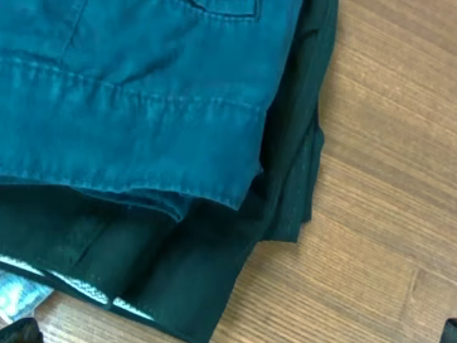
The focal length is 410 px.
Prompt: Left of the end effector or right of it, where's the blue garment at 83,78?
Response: Left

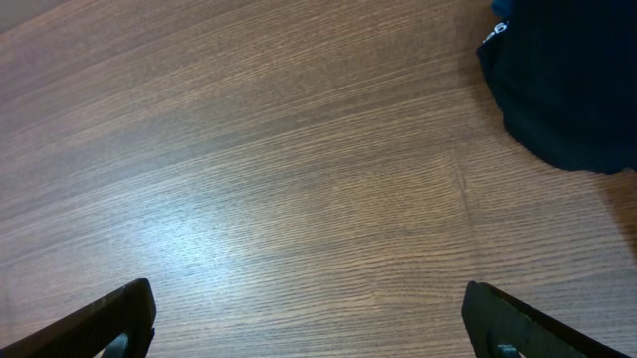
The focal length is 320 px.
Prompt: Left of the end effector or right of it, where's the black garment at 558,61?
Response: Right

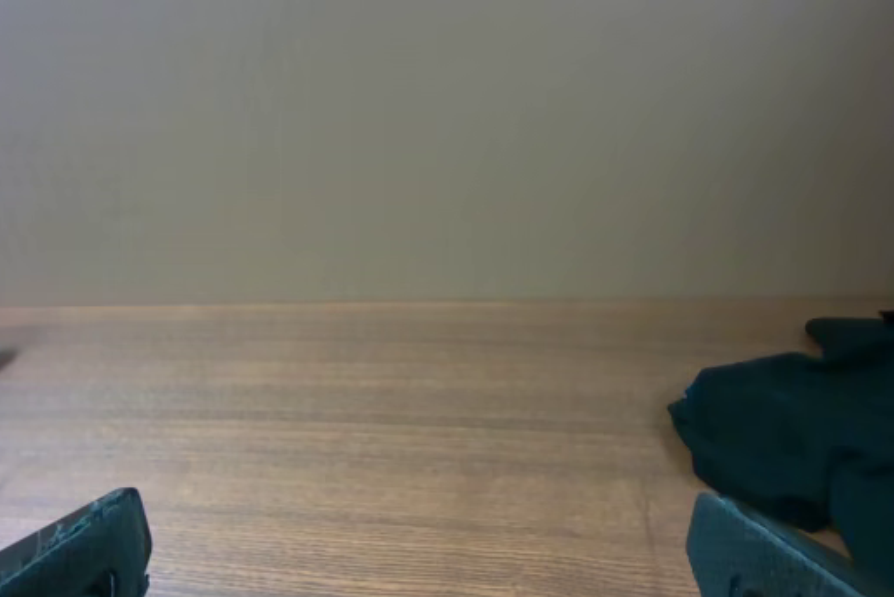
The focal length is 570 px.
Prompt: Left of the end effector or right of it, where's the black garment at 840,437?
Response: Right

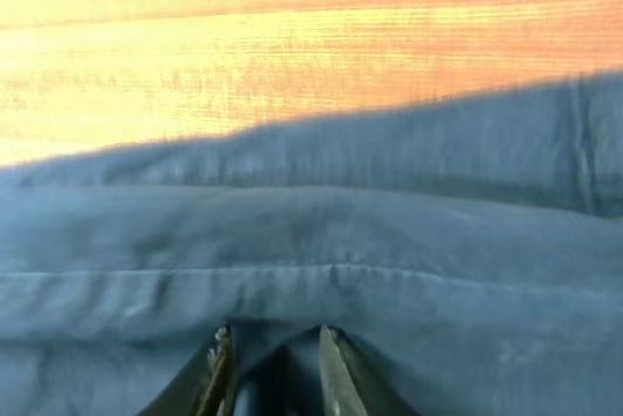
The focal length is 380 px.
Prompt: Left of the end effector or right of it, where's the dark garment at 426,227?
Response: Right

